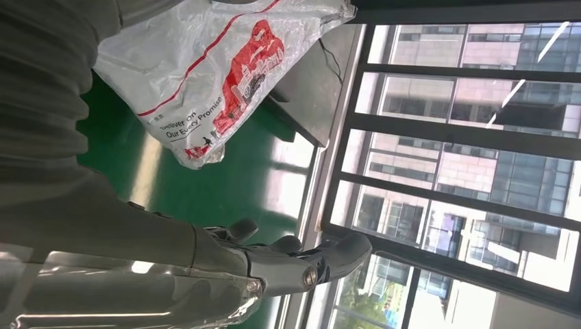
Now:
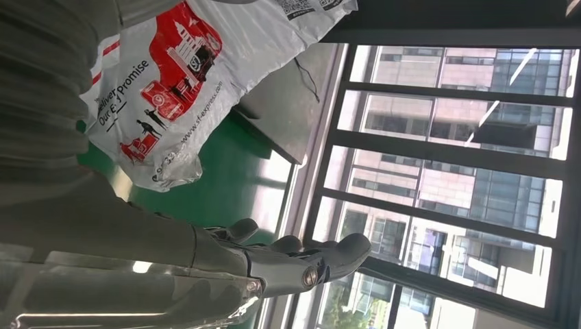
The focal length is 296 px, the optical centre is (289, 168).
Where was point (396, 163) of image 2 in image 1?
[414, 146]
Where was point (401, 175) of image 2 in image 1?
[420, 158]
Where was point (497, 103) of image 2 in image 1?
[523, 82]
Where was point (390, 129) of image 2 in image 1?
[409, 111]
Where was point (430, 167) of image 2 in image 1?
[449, 150]
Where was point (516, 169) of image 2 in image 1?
[542, 151]
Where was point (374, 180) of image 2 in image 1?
[391, 164]
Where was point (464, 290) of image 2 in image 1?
[483, 274]
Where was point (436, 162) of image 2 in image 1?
[456, 145]
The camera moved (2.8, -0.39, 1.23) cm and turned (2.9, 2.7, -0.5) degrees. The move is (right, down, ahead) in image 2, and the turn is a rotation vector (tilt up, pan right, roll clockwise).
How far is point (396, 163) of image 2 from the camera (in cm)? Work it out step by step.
Match in image 1: (414, 146)
Lens distortion: small
Corrected for the turn = (414, 146) rotated by (-2.9, -2.7, 0.5) degrees = (398, 162)
Disparity in x = 398 - 396 = 2 px, too small to triangulate
Depth by eye ≈ 322.3 cm
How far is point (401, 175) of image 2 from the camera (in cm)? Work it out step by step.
Match in image 1: (420, 158)
Lens distortion: small
Corrected for the turn = (420, 158) rotated by (-2.9, -2.7, 0.5) degrees = (404, 174)
Disparity in x = 404 - 401 = 3 px, too small to triangulate
Depth by eye ≈ 316.6 cm
